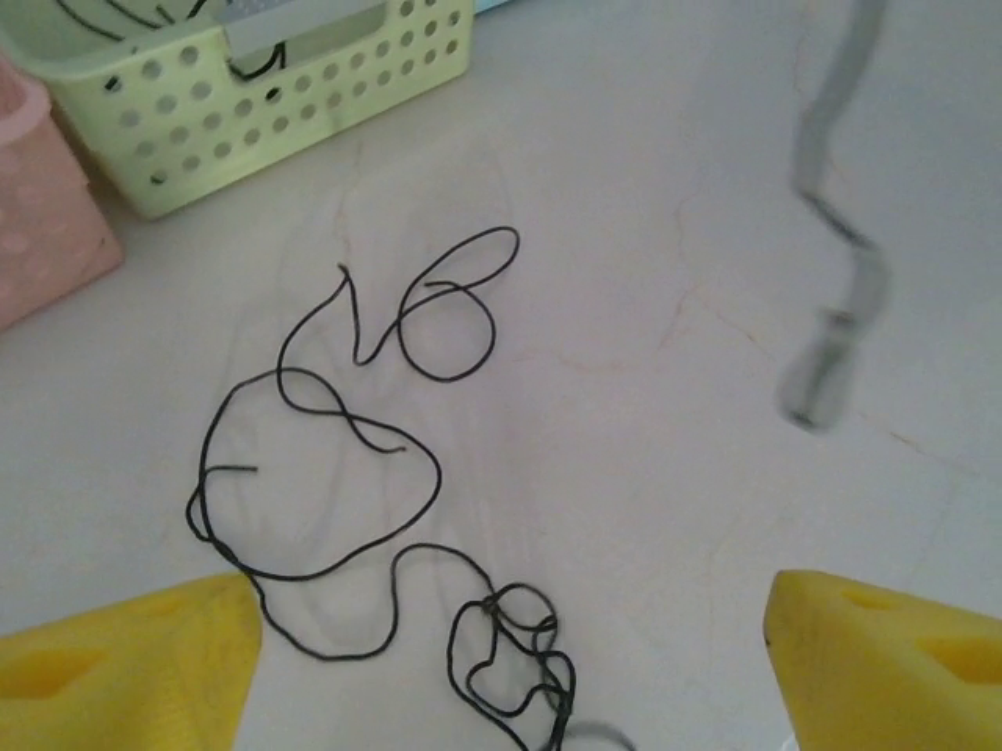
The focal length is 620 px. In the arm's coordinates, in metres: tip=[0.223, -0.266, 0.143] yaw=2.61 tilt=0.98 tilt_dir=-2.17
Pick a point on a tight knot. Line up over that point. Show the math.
Tight knot: pixel (517, 673)
Where the gripper would land: (474, 674)
Error right in the image ≈ 0.014 m
Error up in the image ≈ 0.000 m
Image right, in the arm's axes = (cos(yaw), sin(yaw)) = (cos(2.61), sin(2.61)) = (-0.862, 0.507)
Image up, in the arm's axes = (-sin(yaw), cos(yaw)) = (-0.507, -0.862)
Move = error right × image right + error up × image up = 0.014 × (-0.862, 0.507) + 0.000 × (-0.507, -0.862) = (-0.012, 0.007) m
Goal = tip + move = (0.223, -0.266) + (-0.012, 0.007) = (0.211, -0.259) m
Distance to move = √((-0.012)² + 0.007²) = 0.014 m
Already lined up (within 0.02 m)? 0.014 < 0.02, so yes
